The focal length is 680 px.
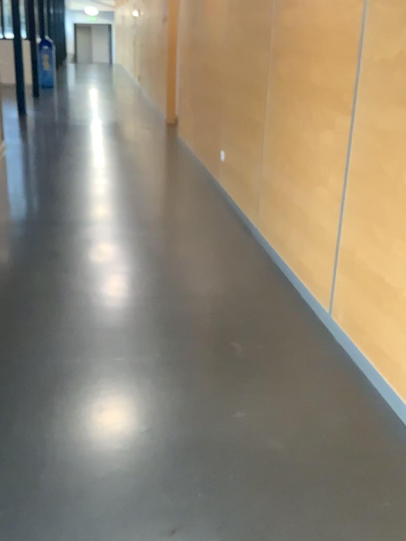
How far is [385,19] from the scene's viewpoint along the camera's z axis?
2.76m

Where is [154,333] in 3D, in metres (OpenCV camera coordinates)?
(-0.24, 0.32, 3.40)

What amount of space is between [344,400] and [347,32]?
5.49 ft

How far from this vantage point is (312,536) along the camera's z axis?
6.74 feet

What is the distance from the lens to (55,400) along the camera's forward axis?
2746 millimetres

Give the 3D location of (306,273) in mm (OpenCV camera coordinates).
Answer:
(595, 16, 3946)

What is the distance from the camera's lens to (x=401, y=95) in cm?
264

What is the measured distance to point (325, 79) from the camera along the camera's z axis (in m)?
3.49

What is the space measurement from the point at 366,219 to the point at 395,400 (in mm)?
785

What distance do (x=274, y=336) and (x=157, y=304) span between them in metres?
0.70

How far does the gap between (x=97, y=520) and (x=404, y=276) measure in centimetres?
144

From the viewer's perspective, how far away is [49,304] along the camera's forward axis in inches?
144

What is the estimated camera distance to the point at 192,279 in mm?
4159

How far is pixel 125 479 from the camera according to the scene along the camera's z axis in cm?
228

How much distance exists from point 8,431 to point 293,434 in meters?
1.07

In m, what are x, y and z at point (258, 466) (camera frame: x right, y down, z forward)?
(0.19, 0.69, 2.38)

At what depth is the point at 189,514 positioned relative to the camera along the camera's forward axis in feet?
6.97
